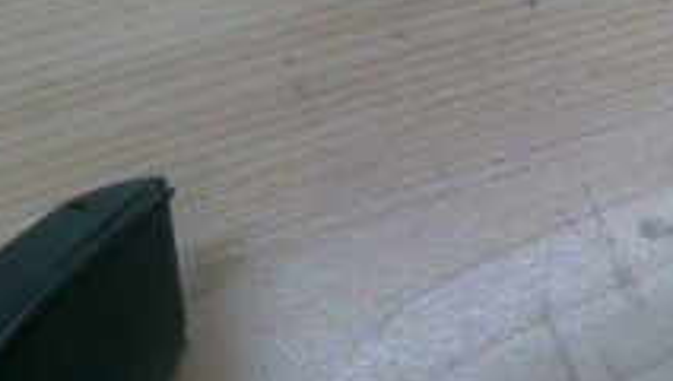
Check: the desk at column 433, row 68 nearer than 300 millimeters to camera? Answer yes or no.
Yes.
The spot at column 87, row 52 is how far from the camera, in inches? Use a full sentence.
The camera is separated from the spot at column 87, row 52 by 4.9 inches.
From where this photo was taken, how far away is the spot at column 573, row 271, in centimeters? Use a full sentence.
The spot at column 573, row 271 is at a depth of 9.7 centimeters.
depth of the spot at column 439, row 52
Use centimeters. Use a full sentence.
Relative to the camera, the spot at column 439, row 52 sits at a depth of 11.5 centimeters.
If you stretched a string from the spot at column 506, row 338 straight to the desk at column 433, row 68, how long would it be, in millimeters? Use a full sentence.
The real-world distance between the spot at column 506, row 338 and the desk at column 433, row 68 is approximately 46 millimeters.
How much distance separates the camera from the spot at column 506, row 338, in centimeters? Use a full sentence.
The spot at column 506, row 338 lies at roughly 9.4 centimeters from the camera.
